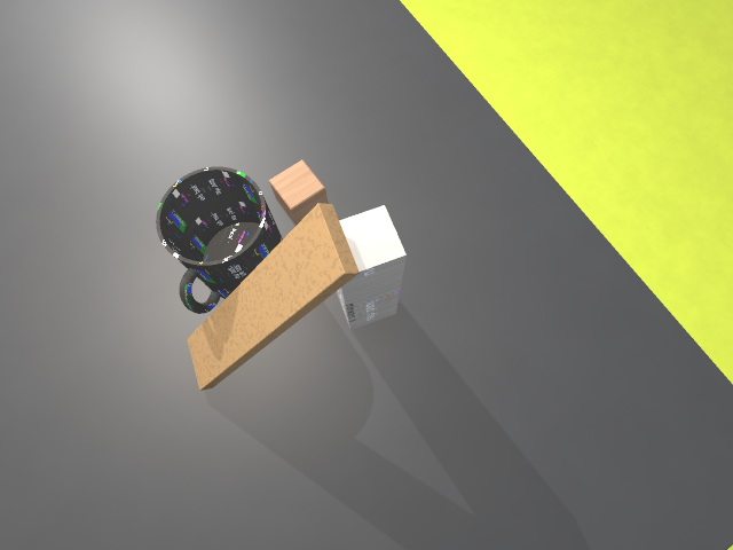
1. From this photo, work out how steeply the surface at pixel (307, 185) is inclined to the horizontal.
0 deg.
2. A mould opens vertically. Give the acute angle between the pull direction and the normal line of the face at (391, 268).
90 deg.
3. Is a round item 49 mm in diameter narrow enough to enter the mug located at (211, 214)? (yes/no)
Yes.
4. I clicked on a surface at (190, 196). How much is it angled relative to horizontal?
90 deg.
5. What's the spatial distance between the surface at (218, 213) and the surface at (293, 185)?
82 mm.
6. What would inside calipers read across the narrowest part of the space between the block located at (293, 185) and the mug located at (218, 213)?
20 mm.
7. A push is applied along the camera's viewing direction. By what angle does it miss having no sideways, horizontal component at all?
19 deg.
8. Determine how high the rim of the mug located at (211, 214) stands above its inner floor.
103 mm.
